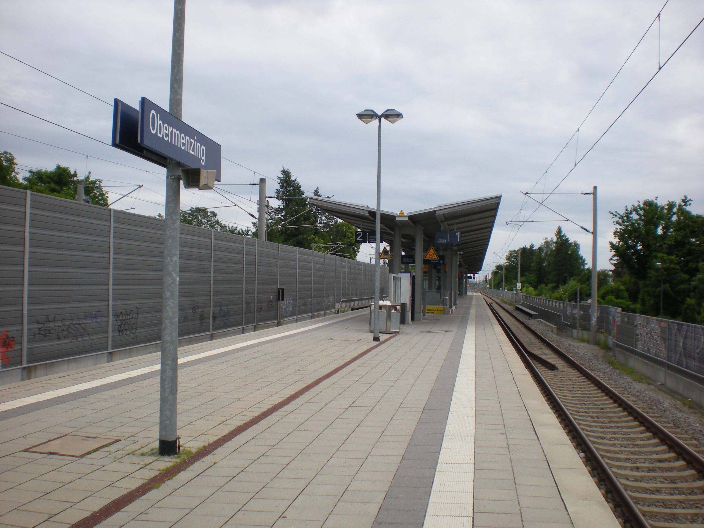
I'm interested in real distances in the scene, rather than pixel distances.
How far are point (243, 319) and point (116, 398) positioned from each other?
31.5 feet

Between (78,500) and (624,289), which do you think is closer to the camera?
(78,500)

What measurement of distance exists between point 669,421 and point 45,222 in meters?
10.5

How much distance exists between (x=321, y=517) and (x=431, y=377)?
6.29 m

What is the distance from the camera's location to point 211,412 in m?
6.98

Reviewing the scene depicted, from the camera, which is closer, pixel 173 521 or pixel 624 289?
pixel 173 521

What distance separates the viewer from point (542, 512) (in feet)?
13.3

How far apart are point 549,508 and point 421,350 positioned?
10186 millimetres

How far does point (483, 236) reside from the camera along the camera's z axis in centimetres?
3859

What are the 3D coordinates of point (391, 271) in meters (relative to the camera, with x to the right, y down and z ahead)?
(2.07, 0.38, 28.23)

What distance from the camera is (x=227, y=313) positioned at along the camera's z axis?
52.4 ft

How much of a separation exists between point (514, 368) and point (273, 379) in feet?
17.3

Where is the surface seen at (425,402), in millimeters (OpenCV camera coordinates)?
(1062, 2010, 7875)

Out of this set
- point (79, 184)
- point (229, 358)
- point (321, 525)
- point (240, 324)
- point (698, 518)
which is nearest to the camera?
point (321, 525)

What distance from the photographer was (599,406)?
976cm

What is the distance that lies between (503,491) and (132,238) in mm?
9144

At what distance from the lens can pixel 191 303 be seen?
13844 mm

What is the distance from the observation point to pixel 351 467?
16.6 ft

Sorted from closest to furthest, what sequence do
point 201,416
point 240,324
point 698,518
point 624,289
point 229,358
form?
1. point 698,518
2. point 201,416
3. point 229,358
4. point 240,324
5. point 624,289

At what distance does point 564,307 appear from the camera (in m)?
28.5

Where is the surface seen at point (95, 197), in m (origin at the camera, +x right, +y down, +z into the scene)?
(-26.37, -6.83, 55.69)

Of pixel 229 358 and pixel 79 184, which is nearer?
pixel 229 358

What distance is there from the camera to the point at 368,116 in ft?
52.3
